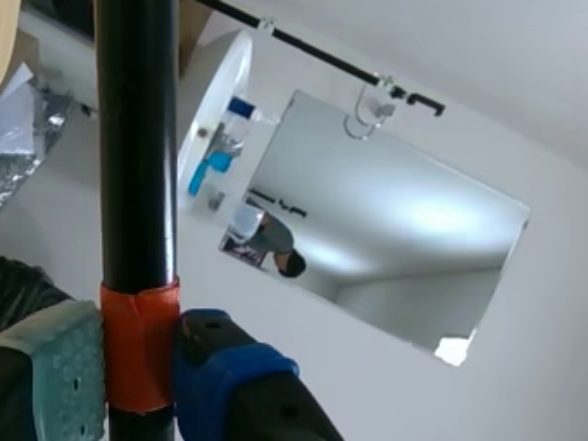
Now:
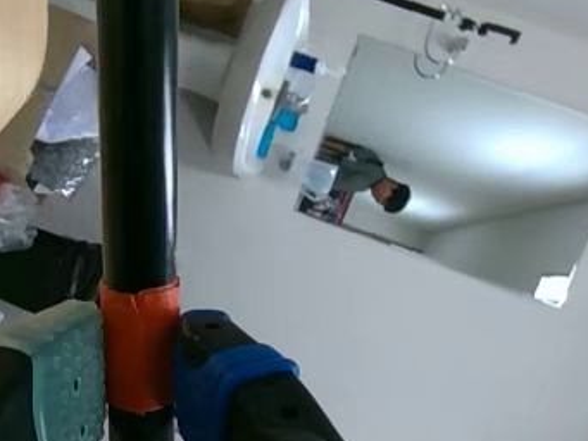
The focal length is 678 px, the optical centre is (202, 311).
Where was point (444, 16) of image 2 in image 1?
[377, 82]
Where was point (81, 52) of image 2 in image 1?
[23, 69]
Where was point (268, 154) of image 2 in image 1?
[198, 191]
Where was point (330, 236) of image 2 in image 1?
[254, 278]
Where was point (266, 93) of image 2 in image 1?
[202, 133]
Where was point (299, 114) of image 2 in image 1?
[232, 156]
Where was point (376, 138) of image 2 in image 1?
[300, 190]
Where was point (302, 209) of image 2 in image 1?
[226, 249]
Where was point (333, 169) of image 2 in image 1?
[260, 214]
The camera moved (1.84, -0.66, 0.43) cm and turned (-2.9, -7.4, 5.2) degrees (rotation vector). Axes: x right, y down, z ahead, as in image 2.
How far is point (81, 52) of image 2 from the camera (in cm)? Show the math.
Match in image 1: (23, 69)
Lens distortion: small
Corrected for the turn = (23, 69) rotated by (2.9, 7.4, -5.2) degrees = (89, 50)
Shift in x = 89 − 81 = 8 px, too small to triangulate
Depth by eye ≈ 177.3 cm
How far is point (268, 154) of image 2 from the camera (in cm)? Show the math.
Match in image 1: (198, 191)
Lens distortion: small
Corrected for the turn = (198, 191) rotated by (2.9, 7.4, -5.2) degrees = (274, 151)
Shift in x = 274 − 268 = 6 px, too small to triangulate
Depth by eye ≈ 222.2 cm
